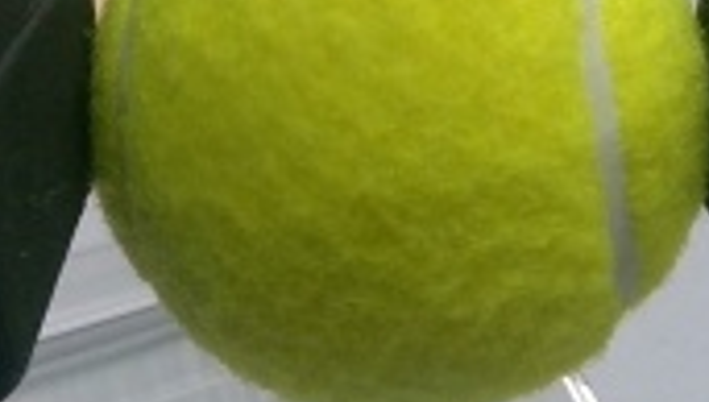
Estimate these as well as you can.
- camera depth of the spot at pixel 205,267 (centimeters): 7.5
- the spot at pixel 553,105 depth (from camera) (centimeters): 6.7
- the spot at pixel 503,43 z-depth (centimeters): 6.6
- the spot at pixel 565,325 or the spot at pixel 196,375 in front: spot at pixel 565,325
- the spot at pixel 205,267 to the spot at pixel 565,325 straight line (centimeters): 3.0
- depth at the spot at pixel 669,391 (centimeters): 27.3
